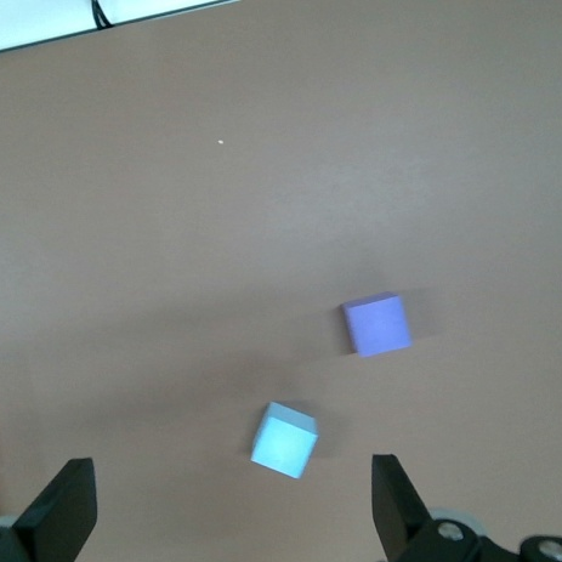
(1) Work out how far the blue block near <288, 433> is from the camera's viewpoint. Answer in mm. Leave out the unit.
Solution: 553
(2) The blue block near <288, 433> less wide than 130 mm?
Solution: Yes.
